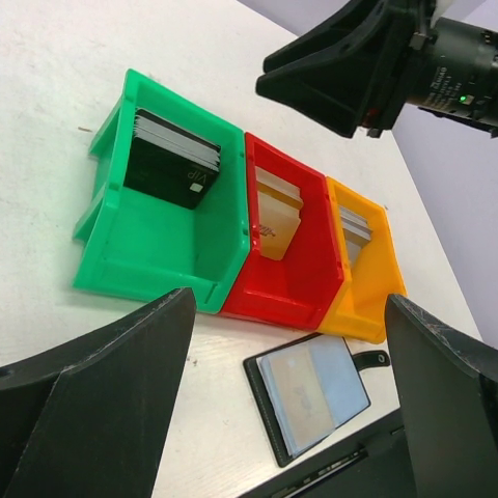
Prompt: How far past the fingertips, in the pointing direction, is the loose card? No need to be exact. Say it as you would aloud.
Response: eight centimetres

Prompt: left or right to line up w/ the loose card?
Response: right

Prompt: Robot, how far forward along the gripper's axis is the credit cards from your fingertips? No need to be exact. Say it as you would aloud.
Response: twenty-two centimetres

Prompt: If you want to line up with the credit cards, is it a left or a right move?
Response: left

